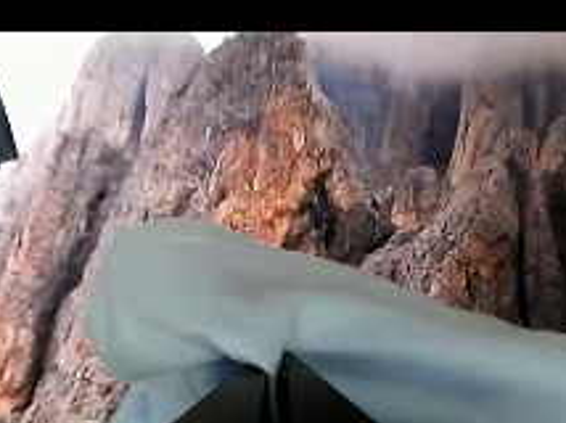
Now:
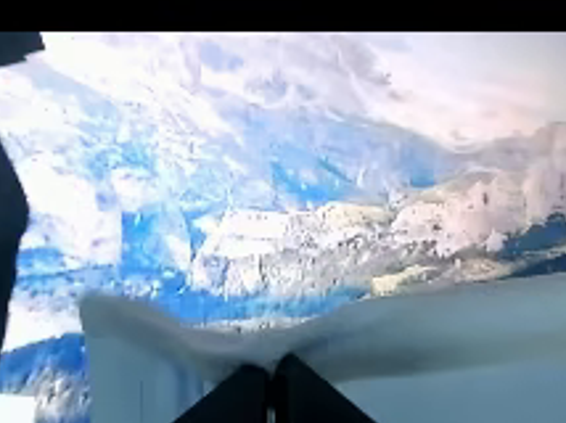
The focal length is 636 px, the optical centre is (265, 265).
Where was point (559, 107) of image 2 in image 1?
out of view
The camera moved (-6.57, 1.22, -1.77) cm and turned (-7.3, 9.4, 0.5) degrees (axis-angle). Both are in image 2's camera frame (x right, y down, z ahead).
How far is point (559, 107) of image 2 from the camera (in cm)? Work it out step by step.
In image 1: out of view, so can't triangulate
Depth by eye ≈ 45.1 cm
